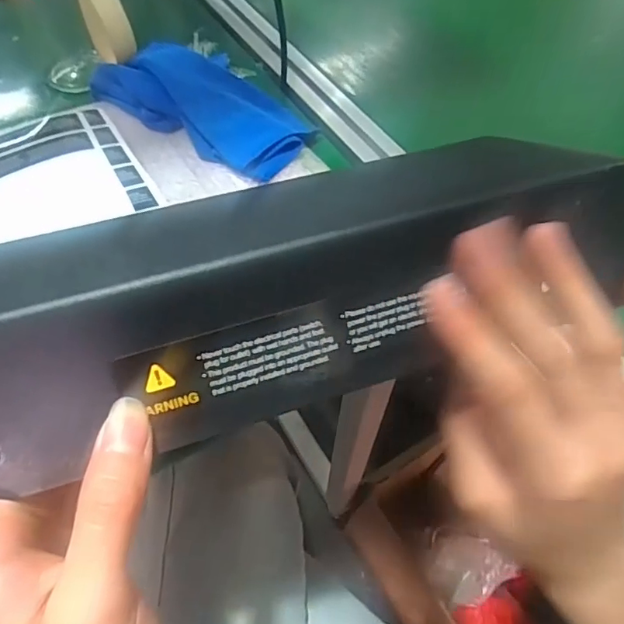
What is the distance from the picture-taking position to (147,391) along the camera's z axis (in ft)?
0.506

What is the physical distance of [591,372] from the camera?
6.95 inches

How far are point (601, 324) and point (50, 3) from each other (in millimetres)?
537

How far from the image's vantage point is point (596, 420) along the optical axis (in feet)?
0.590

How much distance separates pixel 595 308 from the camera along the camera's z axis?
0.577 ft

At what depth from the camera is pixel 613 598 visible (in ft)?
0.712

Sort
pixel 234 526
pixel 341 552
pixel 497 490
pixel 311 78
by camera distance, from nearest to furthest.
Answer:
pixel 497 490, pixel 234 526, pixel 311 78, pixel 341 552

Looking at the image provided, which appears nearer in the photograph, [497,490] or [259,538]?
[497,490]

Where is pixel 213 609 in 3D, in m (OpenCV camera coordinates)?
(-0.071, 0.215, 0.369)

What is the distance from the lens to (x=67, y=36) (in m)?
0.510

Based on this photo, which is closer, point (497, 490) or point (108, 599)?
point (108, 599)

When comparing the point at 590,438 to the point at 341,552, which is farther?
the point at 341,552

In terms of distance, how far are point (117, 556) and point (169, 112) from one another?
1.323 feet

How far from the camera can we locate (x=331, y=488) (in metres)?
0.931

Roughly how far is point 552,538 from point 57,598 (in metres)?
0.166

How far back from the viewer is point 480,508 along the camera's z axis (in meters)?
0.203

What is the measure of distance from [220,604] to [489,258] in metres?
0.330

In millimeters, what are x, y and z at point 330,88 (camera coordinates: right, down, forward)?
(19, -229, 537)

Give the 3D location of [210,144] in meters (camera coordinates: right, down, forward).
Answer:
(-0.084, -0.138, 0.429)

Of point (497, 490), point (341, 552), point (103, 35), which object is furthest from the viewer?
point (341, 552)

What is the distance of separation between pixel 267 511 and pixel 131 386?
0.974 ft

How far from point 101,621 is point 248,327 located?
0.286ft

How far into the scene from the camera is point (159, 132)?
1.481 ft
